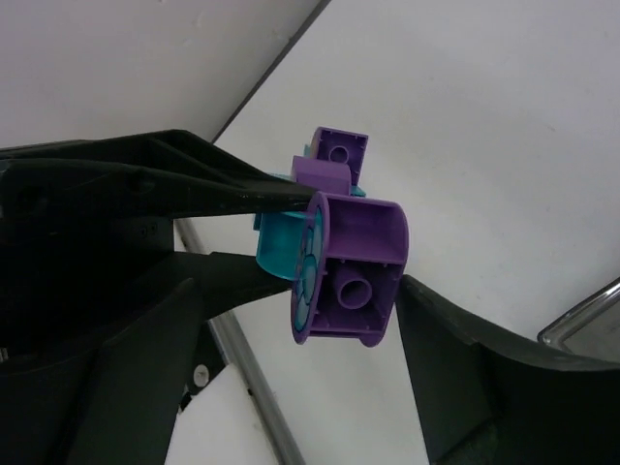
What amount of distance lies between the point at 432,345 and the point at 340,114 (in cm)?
45.9

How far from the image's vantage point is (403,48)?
48.5 cm

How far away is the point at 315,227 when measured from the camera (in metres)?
0.139

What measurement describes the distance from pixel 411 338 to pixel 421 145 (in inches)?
13.96

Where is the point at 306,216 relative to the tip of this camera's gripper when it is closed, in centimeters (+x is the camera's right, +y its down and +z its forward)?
(0.3, -2.7, 0.6)

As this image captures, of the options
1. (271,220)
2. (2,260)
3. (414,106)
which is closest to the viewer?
(2,260)

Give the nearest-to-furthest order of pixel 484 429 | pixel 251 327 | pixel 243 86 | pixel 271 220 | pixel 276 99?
pixel 484 429, pixel 271 220, pixel 251 327, pixel 276 99, pixel 243 86

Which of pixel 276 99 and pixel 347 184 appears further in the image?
pixel 276 99

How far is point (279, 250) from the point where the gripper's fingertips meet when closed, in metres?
0.037

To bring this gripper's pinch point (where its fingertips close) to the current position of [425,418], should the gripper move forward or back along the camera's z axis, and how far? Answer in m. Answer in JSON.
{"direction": "back", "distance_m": 0.040}

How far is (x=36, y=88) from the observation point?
21.51 inches

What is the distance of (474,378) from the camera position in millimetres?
75

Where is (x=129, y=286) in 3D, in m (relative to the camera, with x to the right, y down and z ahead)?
(-0.079, 0.022, 0.165)

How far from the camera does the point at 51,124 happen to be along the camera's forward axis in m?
0.590

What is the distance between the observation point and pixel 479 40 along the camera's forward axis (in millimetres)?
429

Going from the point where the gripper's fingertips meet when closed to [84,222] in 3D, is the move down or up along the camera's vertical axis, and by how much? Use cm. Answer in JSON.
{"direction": "up", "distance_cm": 2.3}

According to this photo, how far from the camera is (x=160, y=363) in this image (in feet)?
0.347

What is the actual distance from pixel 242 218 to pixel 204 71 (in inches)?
11.02

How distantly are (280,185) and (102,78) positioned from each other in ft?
1.824

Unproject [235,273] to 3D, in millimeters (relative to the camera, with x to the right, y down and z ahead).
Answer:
(-35, 18, 178)

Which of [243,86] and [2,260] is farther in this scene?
[243,86]

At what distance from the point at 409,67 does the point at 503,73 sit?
0.375 feet

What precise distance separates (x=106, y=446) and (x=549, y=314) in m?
0.352

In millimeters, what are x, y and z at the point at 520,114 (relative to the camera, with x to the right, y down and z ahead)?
(210, -121, 382)

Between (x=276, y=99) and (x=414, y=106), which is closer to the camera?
(x=414, y=106)

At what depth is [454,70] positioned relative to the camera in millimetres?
436

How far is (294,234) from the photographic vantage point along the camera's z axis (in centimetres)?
17.6
